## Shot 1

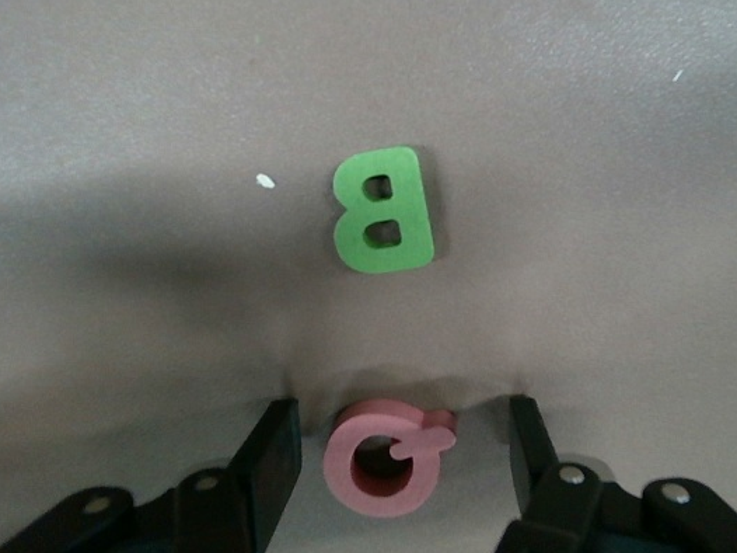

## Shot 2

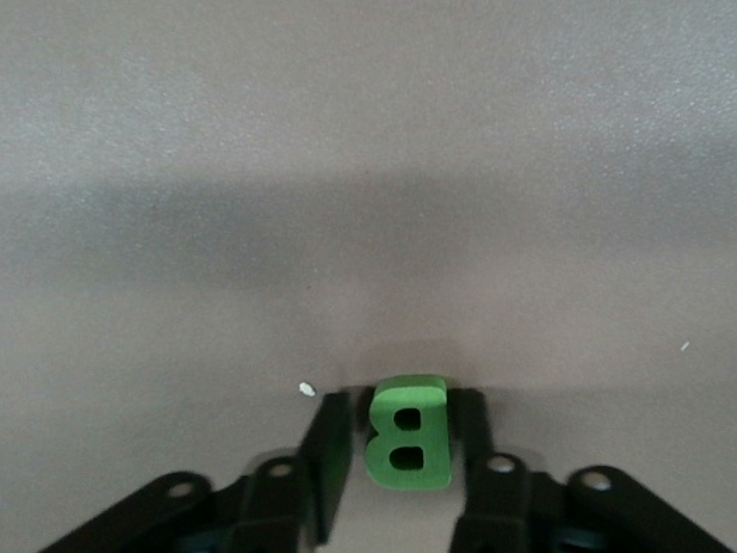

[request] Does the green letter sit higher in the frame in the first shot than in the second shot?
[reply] yes
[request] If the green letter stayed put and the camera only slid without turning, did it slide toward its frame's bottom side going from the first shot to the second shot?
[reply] no
